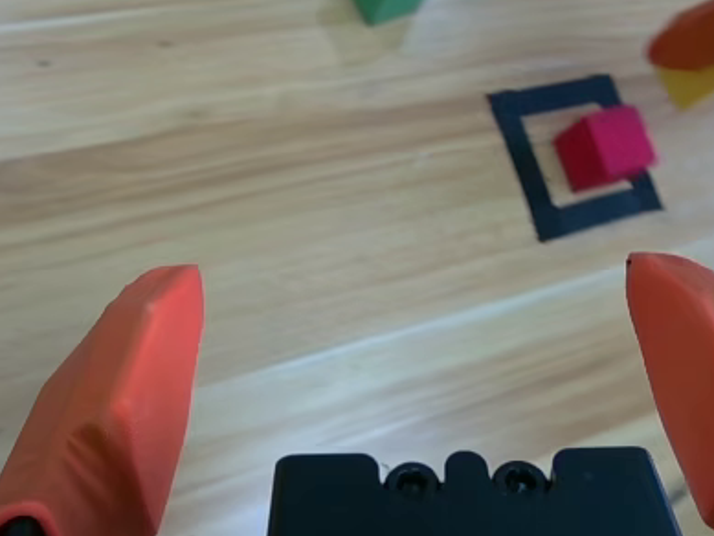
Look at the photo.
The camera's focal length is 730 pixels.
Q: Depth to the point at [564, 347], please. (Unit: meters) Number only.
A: 0.433
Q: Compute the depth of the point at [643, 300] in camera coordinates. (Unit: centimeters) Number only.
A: 12.8
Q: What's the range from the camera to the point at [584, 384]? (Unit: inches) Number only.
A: 16.9
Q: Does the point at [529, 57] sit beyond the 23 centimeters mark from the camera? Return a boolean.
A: true
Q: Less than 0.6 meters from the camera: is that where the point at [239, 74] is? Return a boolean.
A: true
